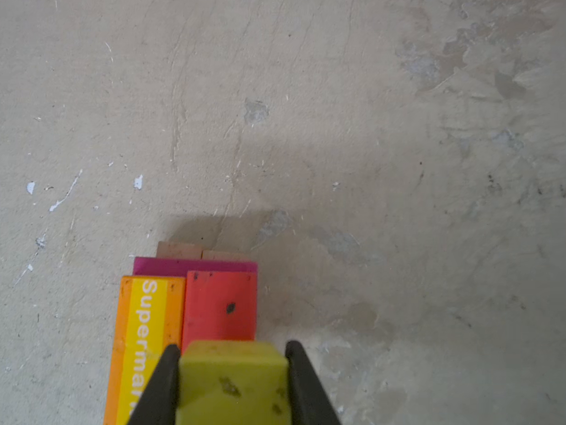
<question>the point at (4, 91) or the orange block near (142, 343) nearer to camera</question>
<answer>The orange block near (142, 343) is in front.</answer>
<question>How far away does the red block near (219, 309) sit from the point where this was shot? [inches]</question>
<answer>5.0 in.</answer>
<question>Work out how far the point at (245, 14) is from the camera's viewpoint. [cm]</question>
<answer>The point at (245, 14) sits about 21.2 cm away.</answer>
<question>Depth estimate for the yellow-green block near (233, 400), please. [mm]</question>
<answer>It's roughly 77 mm from the lens.</answer>
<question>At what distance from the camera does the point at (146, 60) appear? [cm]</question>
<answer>Depth: 19.8 cm.</answer>
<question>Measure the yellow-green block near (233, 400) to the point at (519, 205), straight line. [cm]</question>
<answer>Approximately 18.9 cm.</answer>
